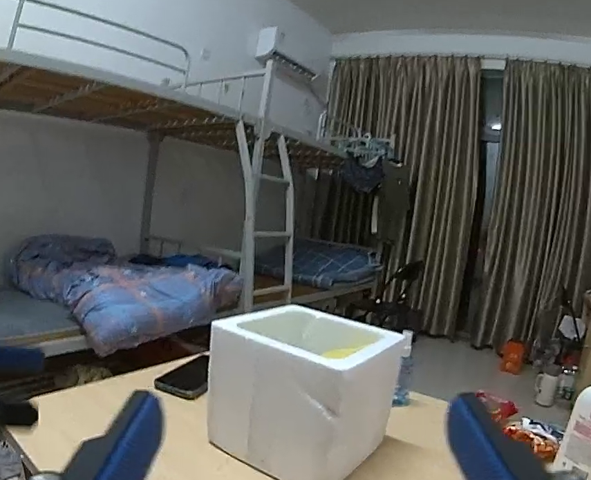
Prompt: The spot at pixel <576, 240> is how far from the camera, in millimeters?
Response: About 3081 mm.

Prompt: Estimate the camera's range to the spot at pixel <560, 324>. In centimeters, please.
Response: Depth: 261.4 cm.

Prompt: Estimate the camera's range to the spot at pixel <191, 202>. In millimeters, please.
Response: 3193 mm or so.

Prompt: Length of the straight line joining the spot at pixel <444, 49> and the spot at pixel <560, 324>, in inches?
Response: I get 111.2 in.

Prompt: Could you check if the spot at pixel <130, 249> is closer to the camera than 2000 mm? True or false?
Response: False

